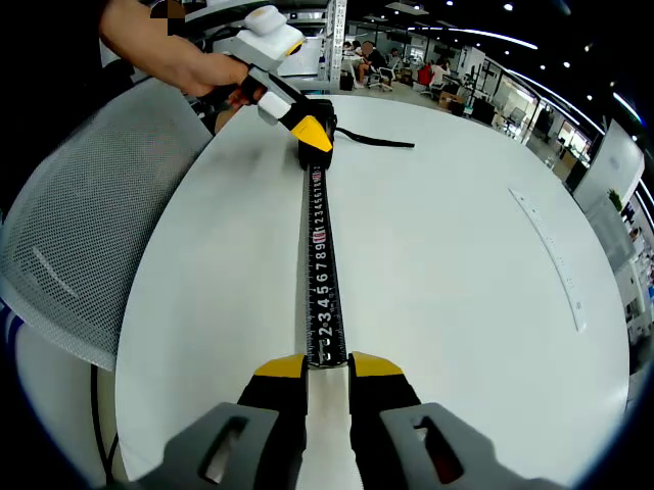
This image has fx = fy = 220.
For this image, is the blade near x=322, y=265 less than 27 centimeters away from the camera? Yes.
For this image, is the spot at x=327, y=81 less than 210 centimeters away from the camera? Yes.
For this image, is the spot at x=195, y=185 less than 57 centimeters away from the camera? Yes.
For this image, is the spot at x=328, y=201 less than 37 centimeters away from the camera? Yes.
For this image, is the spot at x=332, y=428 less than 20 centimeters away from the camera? Yes.
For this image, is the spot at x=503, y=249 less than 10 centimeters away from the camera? No.
